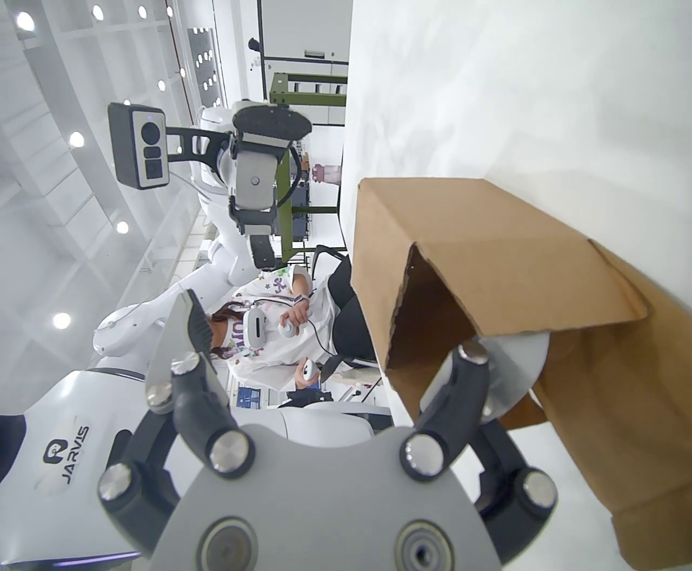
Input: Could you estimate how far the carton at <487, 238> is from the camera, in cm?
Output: The carton at <487, 238> sits about 10.2 cm away.
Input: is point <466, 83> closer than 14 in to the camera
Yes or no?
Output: Yes
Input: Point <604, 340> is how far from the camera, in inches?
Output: 3.8 in.
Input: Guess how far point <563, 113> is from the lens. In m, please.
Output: I'd estimate 0.108 m.
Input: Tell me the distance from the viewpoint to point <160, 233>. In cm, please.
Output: Somewhere near 526.8 cm.
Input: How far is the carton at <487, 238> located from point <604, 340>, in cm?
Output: That's roughly 6.4 cm.
